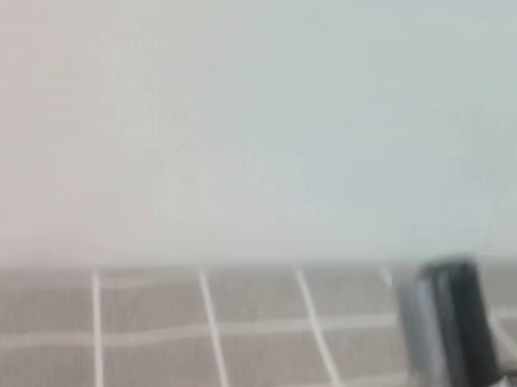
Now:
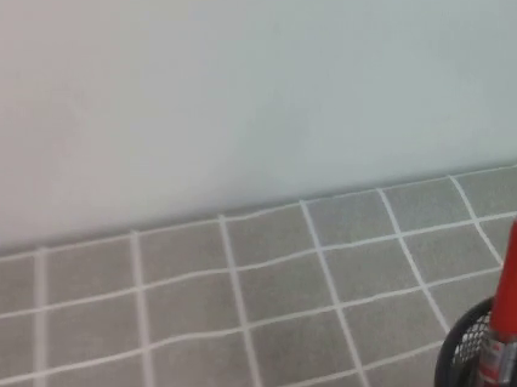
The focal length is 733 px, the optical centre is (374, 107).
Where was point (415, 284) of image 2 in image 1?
[328, 379]
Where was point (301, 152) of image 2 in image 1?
[213, 205]
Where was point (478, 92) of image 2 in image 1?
[424, 165]
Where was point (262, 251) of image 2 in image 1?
[144, 321]
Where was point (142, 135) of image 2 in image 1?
[22, 150]
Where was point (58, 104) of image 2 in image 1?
out of view
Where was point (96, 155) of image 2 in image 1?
out of view
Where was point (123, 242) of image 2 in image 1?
out of view
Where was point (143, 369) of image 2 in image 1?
out of view
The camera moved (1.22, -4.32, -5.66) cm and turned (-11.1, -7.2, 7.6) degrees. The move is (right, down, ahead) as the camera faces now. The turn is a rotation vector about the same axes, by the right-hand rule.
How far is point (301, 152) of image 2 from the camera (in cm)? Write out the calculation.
In image 1: (213, 205)
Lens distortion: small
With the camera's turn undone = (213, 205) rotated by (11.1, 7.2, -7.6) degrees = (313, 76)
Parallax in y = 76 - 152 = -76 px
Pixels from centre = 76 - 107 = -31 px
Depth = (focal length × move down - pixels from centre × move ahead) / parallax = (733 × (-4.32) - (-31) × (-5.66)) / (-76) = (-3166.56 - 175.46) / (-76) = -3342.02 / (-76) = 44.0 cm
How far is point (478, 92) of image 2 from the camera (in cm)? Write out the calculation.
In image 1: (424, 165)
Lens distortion: small
With the camera's turn undone = (424, 165) rotated by (11.1, 7.2, -7.6) degrees = (516, 9)
Parallax in y = 9 - 92 = -83 px
Pixels from centre = 9 - 107 = -98 px
Depth = (focal length × move down - pixels from centre × move ahead) / parallax = (733 × (-4.32) - (-98) × (-5.66)) / (-83) = (-3166.56 - 554.68) / (-83) = -3721.24 / (-83) = 44.8 cm
